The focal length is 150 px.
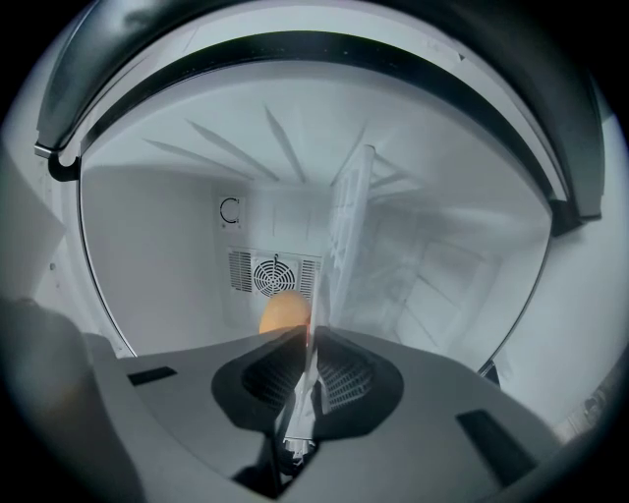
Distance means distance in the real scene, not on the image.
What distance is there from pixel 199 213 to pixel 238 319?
253 mm

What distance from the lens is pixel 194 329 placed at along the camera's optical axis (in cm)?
21.5

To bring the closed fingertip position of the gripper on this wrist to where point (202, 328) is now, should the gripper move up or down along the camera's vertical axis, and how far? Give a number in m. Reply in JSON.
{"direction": "down", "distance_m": 0.100}

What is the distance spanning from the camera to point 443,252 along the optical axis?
17.1 cm

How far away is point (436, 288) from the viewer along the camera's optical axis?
175 millimetres

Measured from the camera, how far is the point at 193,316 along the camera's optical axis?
216mm

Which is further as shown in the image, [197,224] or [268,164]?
[197,224]

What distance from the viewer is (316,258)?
10.43 inches

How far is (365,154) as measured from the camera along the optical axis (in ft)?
0.223

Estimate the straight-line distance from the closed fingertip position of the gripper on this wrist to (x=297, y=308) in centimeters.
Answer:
4.5

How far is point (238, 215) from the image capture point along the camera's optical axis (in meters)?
0.243

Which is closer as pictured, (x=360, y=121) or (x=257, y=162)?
(x=360, y=121)

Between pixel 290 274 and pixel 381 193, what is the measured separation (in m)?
0.201

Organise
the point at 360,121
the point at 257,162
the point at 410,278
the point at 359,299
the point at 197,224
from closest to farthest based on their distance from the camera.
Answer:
the point at 360,121, the point at 257,162, the point at 197,224, the point at 410,278, the point at 359,299

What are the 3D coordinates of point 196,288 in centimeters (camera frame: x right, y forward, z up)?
(-20.9, 22.5, -6.5)

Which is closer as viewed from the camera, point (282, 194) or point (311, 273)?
point (282, 194)

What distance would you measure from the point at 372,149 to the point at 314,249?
0.200m

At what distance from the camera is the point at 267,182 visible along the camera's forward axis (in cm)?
21.1

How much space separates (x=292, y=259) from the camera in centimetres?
26.5

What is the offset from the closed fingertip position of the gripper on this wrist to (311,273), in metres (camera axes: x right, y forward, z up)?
(0.005, 0.166, 0.014)

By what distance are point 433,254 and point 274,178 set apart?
258 mm

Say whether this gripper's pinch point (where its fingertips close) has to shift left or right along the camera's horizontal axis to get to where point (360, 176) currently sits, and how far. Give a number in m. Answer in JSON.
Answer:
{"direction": "right", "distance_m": 0.034}

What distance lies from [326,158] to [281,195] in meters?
0.150

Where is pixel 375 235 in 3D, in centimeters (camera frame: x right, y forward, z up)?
(11.2, 24.6, 3.0)

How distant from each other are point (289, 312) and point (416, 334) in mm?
212

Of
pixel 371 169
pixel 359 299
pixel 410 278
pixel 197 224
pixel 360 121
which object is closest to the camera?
pixel 360 121

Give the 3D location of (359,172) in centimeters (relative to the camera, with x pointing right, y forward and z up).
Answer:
(2.7, 7.7, 4.6)
